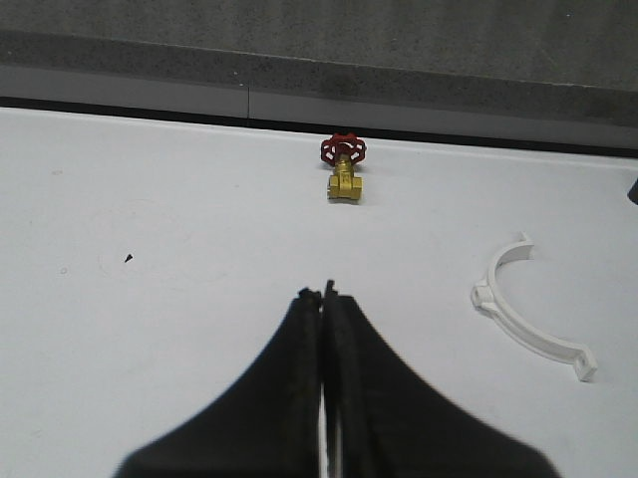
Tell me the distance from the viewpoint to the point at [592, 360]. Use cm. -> 38 cm from the camera.
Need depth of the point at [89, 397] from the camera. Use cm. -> 34 cm, roughly.
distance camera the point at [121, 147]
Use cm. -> The camera is 55 cm from the point at [121, 147].
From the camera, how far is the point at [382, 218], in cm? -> Close to 51 cm.
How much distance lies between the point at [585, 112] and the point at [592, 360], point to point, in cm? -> Around 35 cm.
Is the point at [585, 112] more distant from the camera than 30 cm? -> Yes.
